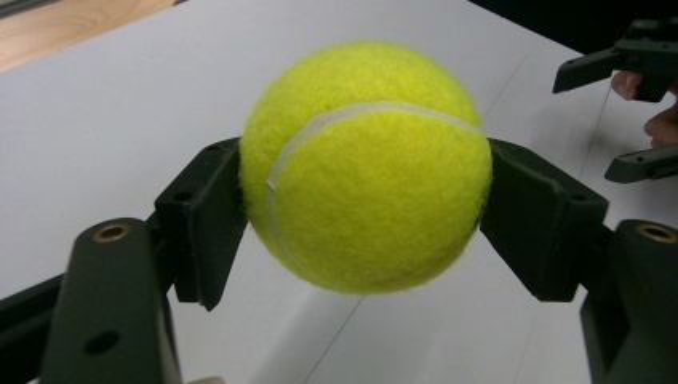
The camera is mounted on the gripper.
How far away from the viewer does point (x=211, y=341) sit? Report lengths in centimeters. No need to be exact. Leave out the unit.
17
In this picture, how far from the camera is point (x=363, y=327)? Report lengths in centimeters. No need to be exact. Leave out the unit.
19
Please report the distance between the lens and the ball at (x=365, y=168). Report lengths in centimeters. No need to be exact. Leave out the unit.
8
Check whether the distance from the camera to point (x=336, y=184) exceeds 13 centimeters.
Nope
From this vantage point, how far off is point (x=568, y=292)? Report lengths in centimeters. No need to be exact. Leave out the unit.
8
